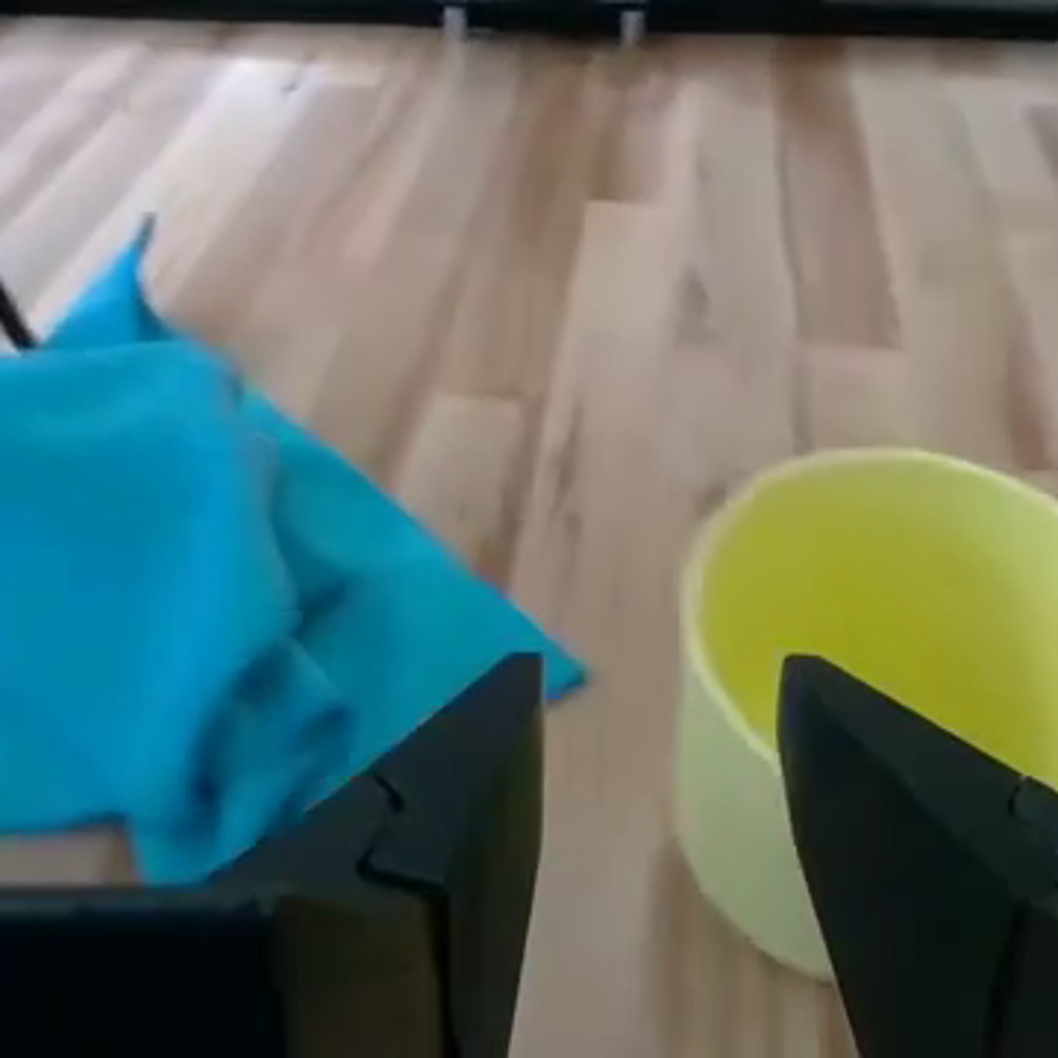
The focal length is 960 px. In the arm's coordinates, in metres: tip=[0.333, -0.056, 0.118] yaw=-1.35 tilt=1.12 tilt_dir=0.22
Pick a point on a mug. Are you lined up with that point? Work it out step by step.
Mug: pixel (938, 692)
Going straight down, the gripper lands at: (647, 1056)
Offset right in the image ≈ 0.066 m
Offset up in the image ≈ 0.060 m
Image right, in the arm's axes = (cos(yaw), sin(yaw)) = (cos(-1.35), sin(-1.35)) = (0.219, -0.976)
Image up, in the arm's axes = (-sin(yaw), cos(yaw)) = (0.976, 0.219)
Move = offset right · image right + offset up · image up = 0.066 · (0.219, -0.976) + 0.060 · (0.976, 0.219) = (0.073, -0.051) m
New position = tip + move = (0.333, -0.056) + (0.073, -0.051) = (0.406, -0.107) m
Length of the move = √(0.073² + (-0.051)²) = 0.089 m
Lined up (within 0.02 m)? 0.089 ≥ 0.02, so no
